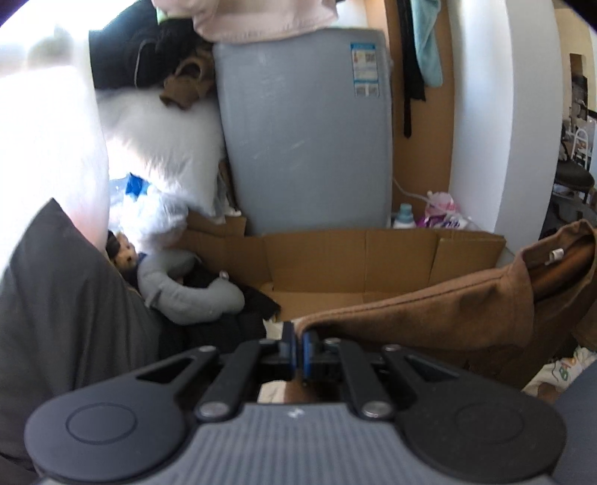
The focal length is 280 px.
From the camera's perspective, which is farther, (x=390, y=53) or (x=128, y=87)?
(x=390, y=53)

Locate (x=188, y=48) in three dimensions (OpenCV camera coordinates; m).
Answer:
(-0.284, -0.542, 0.517)

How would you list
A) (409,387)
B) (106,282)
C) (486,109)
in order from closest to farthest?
(409,387) < (106,282) < (486,109)

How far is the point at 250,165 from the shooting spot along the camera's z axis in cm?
77.0

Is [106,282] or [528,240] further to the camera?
[528,240]

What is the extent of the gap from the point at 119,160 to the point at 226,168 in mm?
328

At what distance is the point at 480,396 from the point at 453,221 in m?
0.86

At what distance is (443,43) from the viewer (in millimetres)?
687

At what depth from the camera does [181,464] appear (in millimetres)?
38

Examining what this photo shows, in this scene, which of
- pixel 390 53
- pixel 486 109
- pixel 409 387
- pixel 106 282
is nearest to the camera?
pixel 409 387

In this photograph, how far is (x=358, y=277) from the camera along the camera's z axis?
851 millimetres

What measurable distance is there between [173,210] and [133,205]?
166mm

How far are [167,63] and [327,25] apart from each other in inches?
16.18

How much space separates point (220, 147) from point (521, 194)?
0.93 m

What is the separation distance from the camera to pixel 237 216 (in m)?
0.77

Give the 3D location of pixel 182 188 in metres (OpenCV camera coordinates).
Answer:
(-0.299, -0.180, 0.652)

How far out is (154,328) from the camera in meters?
0.58

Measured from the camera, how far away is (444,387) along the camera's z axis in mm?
62

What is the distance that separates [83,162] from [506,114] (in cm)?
114.3

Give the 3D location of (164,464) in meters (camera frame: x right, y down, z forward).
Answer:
(-0.026, 0.039, 0.037)

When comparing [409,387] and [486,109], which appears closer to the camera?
[409,387]

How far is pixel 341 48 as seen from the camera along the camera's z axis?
0.56m

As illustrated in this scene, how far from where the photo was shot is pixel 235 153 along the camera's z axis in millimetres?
762
